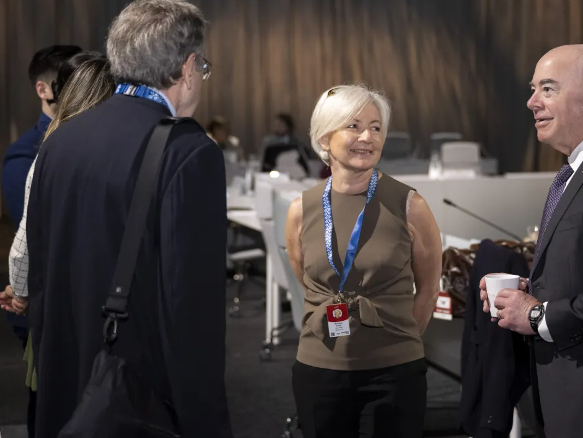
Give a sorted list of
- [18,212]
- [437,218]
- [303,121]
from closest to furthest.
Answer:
[18,212], [437,218], [303,121]

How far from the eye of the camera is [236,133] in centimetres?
1224

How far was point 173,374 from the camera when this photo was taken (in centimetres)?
147

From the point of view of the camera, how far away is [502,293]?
1.94 m

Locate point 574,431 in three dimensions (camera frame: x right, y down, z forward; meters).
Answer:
(0.57, 0.43, 1.85)

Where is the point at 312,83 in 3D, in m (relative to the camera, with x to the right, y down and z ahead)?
(0.28, -1.82, 12.39)

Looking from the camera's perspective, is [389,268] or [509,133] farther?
[509,133]

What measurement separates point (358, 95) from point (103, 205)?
3.38 feet

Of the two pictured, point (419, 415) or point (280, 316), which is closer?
point (419, 415)

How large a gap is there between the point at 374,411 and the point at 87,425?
97cm

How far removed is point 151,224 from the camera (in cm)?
146

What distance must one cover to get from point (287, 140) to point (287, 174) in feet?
9.67

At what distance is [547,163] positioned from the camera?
43.1 ft

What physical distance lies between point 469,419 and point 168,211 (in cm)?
164

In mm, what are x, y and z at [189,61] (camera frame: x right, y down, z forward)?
(-171, -264, 1547)

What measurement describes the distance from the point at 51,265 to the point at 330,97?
104 centimetres

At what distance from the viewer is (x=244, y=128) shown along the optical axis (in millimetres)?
12265

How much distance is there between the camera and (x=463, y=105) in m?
12.9

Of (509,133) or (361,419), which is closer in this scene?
(361,419)

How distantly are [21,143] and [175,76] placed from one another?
145 centimetres

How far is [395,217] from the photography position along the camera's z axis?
2318mm

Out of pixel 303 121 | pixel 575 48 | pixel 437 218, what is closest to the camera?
pixel 575 48

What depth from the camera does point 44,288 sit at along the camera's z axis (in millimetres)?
1630
